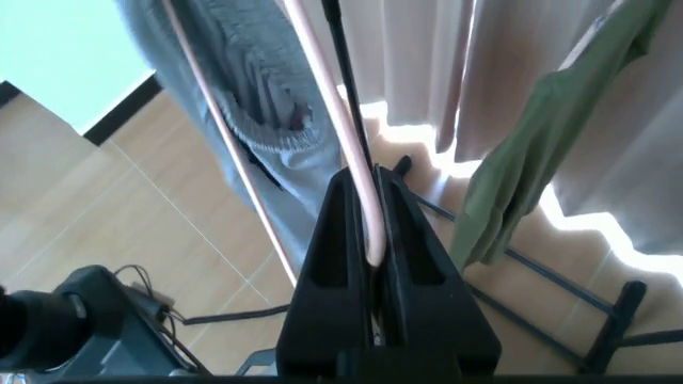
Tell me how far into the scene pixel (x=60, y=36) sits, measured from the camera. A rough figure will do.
4 ft
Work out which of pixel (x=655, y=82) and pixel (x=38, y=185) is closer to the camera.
Pixel (x=655, y=82)
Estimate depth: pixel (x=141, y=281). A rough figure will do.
4 ft
